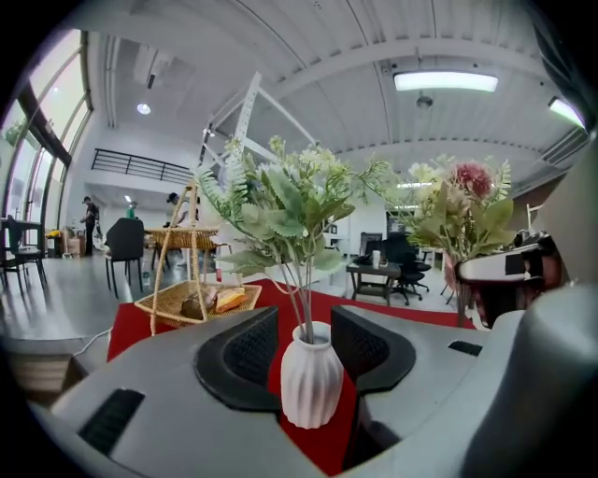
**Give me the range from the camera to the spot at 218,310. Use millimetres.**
283 millimetres

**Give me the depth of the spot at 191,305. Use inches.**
9.3 inches

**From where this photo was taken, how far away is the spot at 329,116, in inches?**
69.1 inches

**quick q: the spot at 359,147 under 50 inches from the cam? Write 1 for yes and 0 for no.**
0

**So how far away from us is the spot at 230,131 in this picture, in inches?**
37.9 inches

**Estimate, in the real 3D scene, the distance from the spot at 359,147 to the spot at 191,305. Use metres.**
3.383 metres

